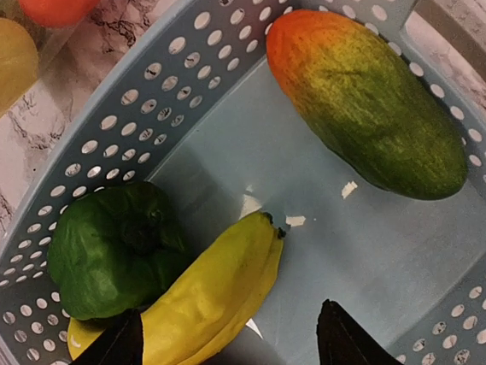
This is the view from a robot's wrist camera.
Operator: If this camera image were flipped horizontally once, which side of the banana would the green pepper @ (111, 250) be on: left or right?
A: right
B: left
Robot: A: right
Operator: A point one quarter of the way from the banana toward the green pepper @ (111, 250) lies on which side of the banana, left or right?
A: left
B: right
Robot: A: left
